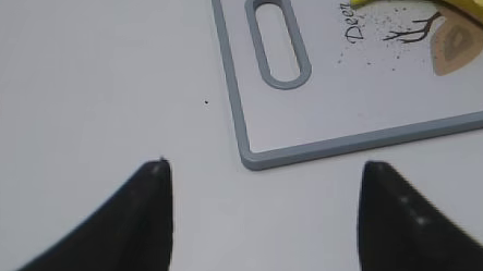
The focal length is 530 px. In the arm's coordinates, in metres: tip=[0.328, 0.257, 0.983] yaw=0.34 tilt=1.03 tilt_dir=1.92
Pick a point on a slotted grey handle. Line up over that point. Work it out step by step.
Slotted grey handle: pixel (277, 38)
Going straight down, the gripper lands: below the picture
Error right in the picture: about 0.012 m
Error up in the picture: about 0.244 m
Picture right, in the arm's axes = (cos(yaw), sin(yaw)) = (cos(0.34), sin(0.34)) = (0.943, 0.333)
Picture up, in the arm's axes = (-sin(yaw), cos(yaw)) = (-0.333, 0.943)
Move = error right * picture right + error up * picture up = 0.012 * (0.943, 0.333) + 0.244 * (-0.333, 0.943) = (-0.070, 0.234) m
Target = tip + move = (0.328, 0.257) + (-0.070, 0.234) = (0.258, 0.491) m
Length of the move = sqrt((-0.070)^2 + 0.234^2) = 0.244 m
Already lined up (within 0.02 m)? 0.244 >= 0.02, so no
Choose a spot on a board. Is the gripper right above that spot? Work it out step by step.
Board: pixel (340, 132)
Going straight down, the gripper lands: below the picture
Error right in the picture: about 0.057 m
Error up in the picture: about 0.151 m
Picture right, in the arm's axes = (cos(yaw), sin(yaw)) = (cos(0.34), sin(0.34)) = (0.943, 0.333)
Picture up, in the arm's axes = (-sin(yaw), cos(yaw)) = (-0.333, 0.943)
Move = error right * picture right + error up * picture up = 0.057 * (0.943, 0.333) + 0.151 * (-0.333, 0.943) = (0.003, 0.161) m
Target = tip + move = (0.328, 0.257) + (0.003, 0.161) = (0.331, 0.418) m
Length of the move = sqrt(0.003^2 + 0.161^2) = 0.161 m
Lined up (within 0.02 m)? 0.161 >= 0.02, so no
